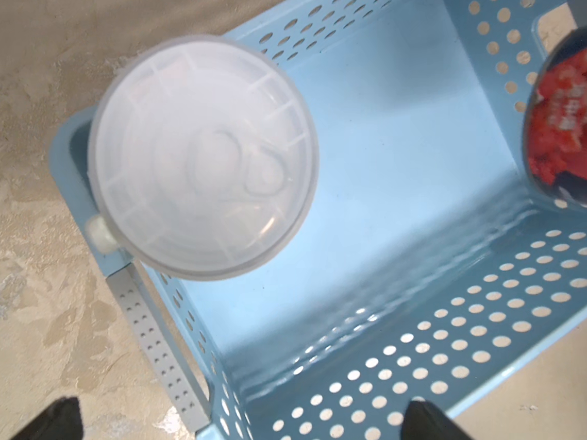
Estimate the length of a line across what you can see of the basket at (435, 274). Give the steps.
Real size ≈ 21.4 cm
Edge pixels: (279, 5), (509, 374)
Apparent size = √((509 - 279)² + (374 - 5)²) = 435 px
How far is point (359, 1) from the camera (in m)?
0.199
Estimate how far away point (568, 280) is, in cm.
21.4
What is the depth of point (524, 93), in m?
0.248
